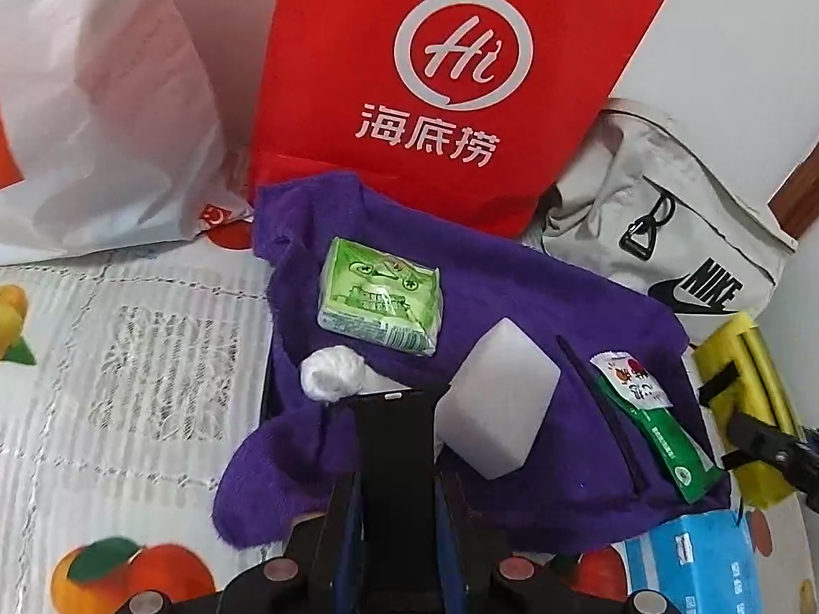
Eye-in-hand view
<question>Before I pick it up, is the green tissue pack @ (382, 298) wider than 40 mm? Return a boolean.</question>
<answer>true</answer>
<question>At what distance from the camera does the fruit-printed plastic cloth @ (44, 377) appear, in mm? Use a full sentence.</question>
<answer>The fruit-printed plastic cloth @ (44, 377) has a depth from the camera of 186 mm.</answer>
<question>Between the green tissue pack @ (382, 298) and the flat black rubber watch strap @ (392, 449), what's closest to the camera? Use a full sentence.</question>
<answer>From the camera's viewpoint, the closer of the green tissue pack @ (382, 298) and the flat black rubber watch strap @ (392, 449) is the flat black rubber watch strap.</answer>
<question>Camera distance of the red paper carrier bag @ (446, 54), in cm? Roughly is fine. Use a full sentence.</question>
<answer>The red paper carrier bag @ (446, 54) lies at roughly 21 cm from the camera.</answer>
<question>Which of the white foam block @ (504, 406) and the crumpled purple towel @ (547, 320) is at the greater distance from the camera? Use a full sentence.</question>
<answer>Between the white foam block @ (504, 406) and the crumpled purple towel @ (547, 320), the one lying at greater depth is the crumpled purple towel.</answer>
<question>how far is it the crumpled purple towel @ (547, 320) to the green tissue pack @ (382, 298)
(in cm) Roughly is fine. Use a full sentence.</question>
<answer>The actual distance between the crumpled purple towel @ (547, 320) and the green tissue pack @ (382, 298) is close to 16 cm.</answer>
